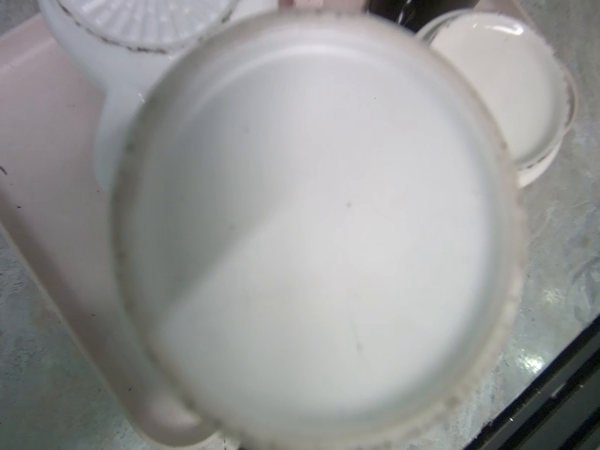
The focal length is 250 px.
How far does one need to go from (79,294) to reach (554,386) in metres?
0.34

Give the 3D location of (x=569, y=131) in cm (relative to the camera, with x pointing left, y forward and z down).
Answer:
(-22.1, 20.4, -7.2)

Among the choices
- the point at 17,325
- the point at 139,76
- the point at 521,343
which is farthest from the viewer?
the point at 521,343

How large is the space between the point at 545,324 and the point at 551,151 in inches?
5.89

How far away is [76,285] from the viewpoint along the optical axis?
0.17m

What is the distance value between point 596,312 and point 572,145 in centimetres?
12.6

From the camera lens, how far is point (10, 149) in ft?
0.56

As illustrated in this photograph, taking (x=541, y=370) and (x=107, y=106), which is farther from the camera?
(x=541, y=370)

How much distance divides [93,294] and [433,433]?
0.25m

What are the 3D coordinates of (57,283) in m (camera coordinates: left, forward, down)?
(0.155, 0.164, 0.035)

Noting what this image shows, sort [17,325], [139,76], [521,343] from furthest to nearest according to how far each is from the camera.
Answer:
1. [521,343]
2. [17,325]
3. [139,76]

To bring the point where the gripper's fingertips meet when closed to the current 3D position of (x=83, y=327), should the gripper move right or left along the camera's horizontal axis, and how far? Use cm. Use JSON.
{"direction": "left", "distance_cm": 13.9}

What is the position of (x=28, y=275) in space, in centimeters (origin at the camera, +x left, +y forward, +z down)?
(17.7, 16.8, 3.1)

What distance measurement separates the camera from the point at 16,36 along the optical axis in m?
0.17

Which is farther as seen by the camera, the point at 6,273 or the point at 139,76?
the point at 6,273

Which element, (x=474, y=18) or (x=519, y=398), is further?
(x=519, y=398)

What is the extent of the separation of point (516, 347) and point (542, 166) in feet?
0.47

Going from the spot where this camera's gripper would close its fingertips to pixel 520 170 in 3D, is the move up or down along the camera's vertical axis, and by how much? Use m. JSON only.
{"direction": "up", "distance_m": 0.075}

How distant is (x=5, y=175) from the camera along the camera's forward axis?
170 mm

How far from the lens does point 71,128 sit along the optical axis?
17.6 centimetres

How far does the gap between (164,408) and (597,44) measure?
0.43 metres

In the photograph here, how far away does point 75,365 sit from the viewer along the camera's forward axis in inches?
6.45

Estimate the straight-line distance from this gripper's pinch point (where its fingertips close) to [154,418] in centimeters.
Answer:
12.8

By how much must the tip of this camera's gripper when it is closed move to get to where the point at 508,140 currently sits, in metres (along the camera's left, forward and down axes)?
(-0.089, 0.015, -0.087)

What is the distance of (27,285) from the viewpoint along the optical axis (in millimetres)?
167

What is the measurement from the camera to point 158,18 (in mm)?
96

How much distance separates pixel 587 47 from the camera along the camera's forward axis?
213 millimetres
